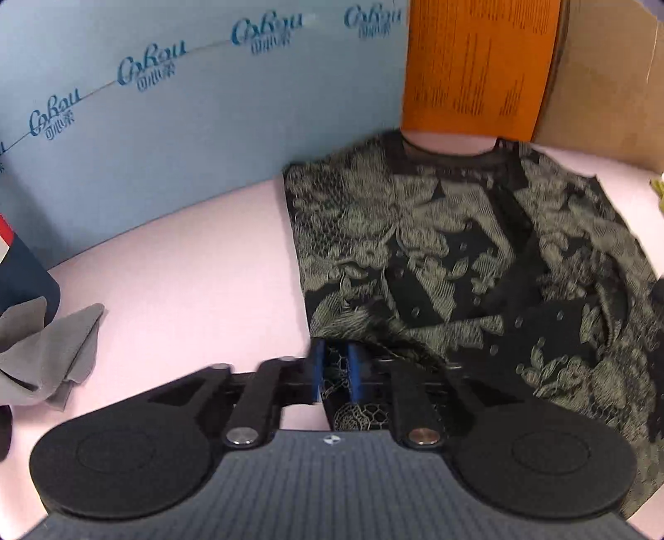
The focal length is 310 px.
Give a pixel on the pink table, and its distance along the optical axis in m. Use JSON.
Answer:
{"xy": [187, 270], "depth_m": 0.231}

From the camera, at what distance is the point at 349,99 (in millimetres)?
236

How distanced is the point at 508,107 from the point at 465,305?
25.6 centimetres

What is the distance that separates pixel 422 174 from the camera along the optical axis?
0.894ft

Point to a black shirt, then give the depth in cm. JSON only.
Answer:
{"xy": [436, 249], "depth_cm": 22.5}

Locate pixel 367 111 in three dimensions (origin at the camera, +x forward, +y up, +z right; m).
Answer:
(0.252, 0.144, 0.031)

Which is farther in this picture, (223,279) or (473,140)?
(473,140)

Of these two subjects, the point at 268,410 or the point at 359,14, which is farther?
the point at 359,14

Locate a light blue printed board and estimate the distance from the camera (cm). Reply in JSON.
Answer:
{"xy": [187, 125], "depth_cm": 19.3}

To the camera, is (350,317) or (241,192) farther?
(241,192)

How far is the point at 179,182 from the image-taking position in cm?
22.5

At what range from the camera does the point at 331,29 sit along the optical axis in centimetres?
18.1

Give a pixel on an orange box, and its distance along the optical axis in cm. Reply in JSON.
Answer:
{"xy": [477, 62], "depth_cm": 24.3}

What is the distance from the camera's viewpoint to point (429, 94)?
0.912ft

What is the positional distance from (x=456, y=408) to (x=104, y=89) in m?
0.254

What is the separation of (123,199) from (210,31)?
0.147m

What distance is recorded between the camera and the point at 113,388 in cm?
16.8

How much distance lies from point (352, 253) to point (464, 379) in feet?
0.493

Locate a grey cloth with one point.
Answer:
(50, 353)

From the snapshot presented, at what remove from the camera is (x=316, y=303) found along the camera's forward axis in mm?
198

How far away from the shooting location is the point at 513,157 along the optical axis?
285 millimetres

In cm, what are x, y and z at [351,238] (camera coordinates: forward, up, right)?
(23.5, 2.5, 1.4)
